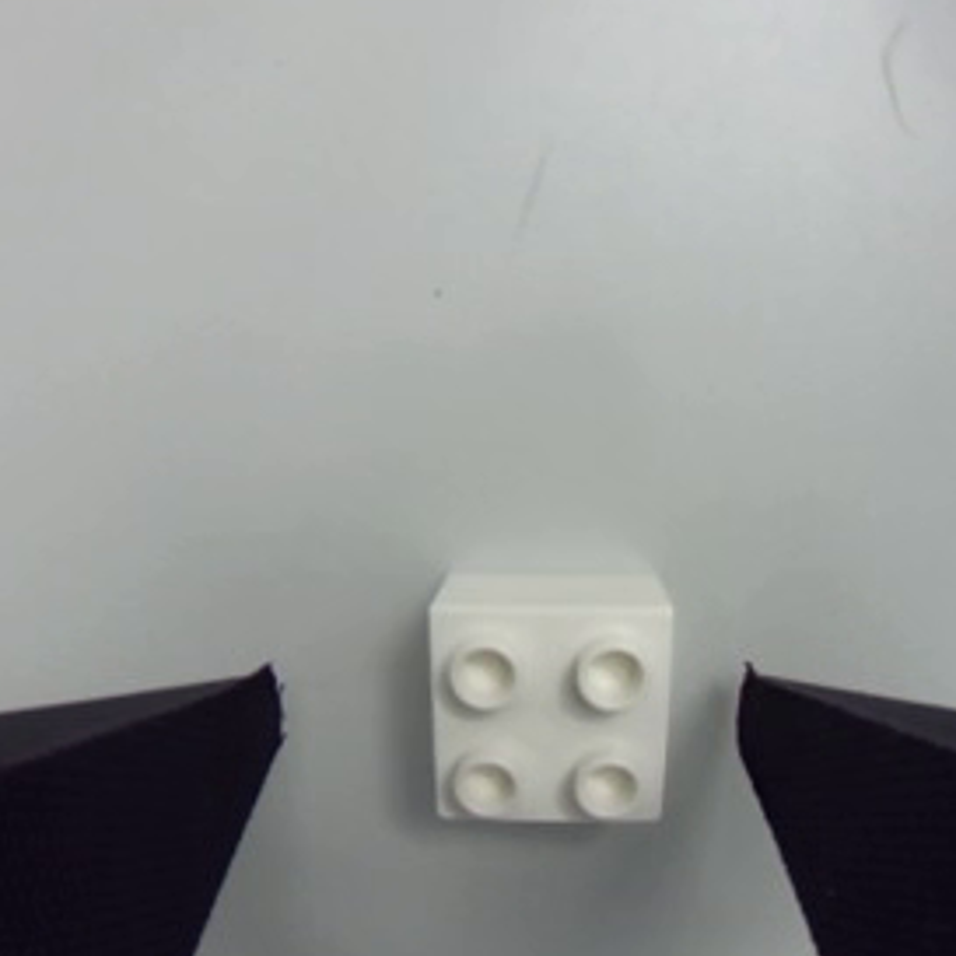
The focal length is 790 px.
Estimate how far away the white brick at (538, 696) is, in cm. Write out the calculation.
Actual size ≈ 3.2 cm
Endpoints: (432, 696), (670, 696)
Size in pixels = 670 − 432 = 238 px
Depth = focal length × actual size / size in pixels = 790 × 3.2 / 238 = 10.6 cm
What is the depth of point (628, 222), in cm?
11.1
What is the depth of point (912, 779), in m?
0.07
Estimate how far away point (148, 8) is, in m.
0.11
